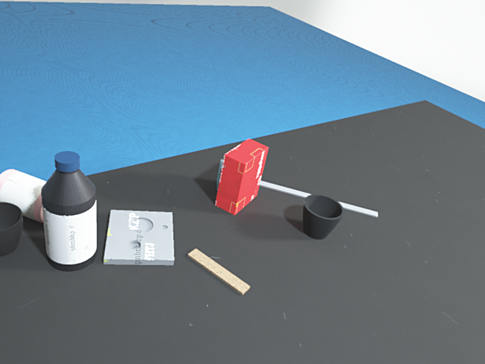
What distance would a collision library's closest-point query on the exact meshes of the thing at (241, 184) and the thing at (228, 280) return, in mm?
122
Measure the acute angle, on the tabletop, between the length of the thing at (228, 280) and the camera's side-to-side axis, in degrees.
37
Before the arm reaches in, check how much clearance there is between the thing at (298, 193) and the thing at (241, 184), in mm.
34
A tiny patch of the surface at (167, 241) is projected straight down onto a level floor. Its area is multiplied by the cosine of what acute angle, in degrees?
0
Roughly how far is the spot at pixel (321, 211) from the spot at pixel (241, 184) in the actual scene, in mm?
165
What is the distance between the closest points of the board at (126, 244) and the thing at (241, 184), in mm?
91
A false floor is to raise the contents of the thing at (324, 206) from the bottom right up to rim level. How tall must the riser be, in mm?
56
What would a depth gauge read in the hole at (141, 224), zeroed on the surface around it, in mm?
4
